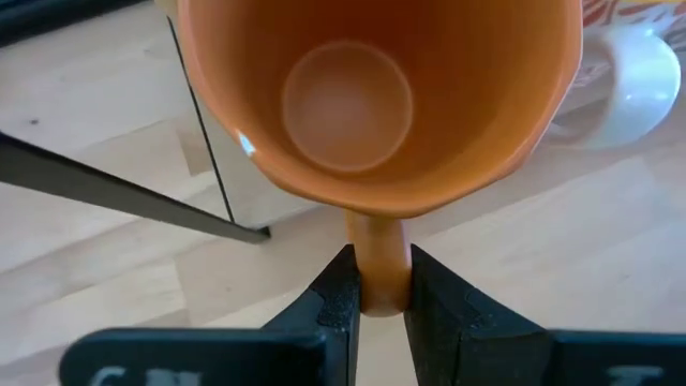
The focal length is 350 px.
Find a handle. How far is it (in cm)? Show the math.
Location: (375, 232)
Opposite edges: (357, 265), (409, 256)
Span in the image = sqrt((409 - 357)^2 + (265 - 256)^2) = 53 px
Physical span ≈ 1.4 cm
Depth = focal length * physical span / span in the image = 350 * 1.4 / 53 = 9.2 cm
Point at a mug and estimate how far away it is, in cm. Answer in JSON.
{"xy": [370, 59], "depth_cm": 11.6}
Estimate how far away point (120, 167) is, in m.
0.234
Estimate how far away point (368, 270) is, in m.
0.089
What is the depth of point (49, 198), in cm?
23.0
